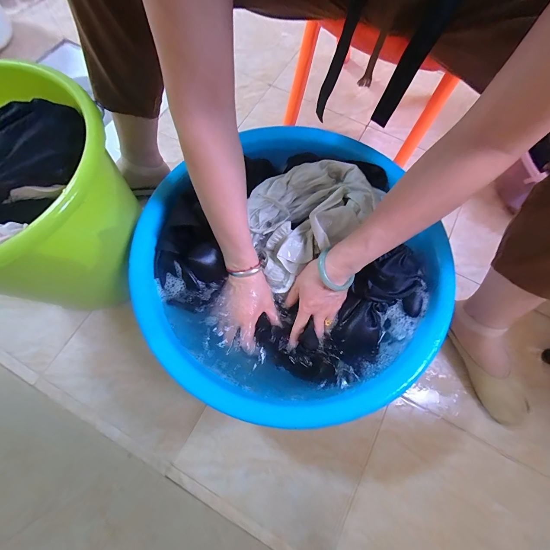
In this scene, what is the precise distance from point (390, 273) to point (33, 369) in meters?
0.675

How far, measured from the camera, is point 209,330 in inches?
16.26

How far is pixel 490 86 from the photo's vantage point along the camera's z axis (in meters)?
0.260

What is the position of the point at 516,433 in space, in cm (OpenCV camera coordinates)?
(43.4, 28.5, 48.5)

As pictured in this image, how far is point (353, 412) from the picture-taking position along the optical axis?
0.361 meters

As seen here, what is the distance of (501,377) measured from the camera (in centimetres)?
47.0

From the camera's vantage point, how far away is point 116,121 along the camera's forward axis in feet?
1.624

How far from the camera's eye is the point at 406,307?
42.4cm

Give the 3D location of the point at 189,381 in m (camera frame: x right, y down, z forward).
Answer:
(-0.120, 0.150, 0.380)

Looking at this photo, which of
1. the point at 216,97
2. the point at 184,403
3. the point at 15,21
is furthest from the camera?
the point at 15,21

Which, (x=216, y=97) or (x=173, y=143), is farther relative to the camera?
(x=173, y=143)

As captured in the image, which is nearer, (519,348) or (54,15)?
(519,348)

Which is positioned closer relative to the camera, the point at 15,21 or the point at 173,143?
the point at 173,143

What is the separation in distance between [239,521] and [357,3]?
2.643ft

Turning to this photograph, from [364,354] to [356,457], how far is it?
227 millimetres

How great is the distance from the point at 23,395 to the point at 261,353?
434mm

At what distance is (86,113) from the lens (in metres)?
0.332

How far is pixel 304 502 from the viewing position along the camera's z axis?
46.3cm

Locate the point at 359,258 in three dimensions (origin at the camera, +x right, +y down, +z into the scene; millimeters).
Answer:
(114, -22, 366)

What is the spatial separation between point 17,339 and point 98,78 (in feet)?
1.684

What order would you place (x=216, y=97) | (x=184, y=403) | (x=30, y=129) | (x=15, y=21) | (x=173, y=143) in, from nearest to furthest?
(x=216, y=97) → (x=30, y=129) → (x=184, y=403) → (x=173, y=143) → (x=15, y=21)

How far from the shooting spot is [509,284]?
1.310 feet

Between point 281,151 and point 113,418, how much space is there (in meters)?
0.585
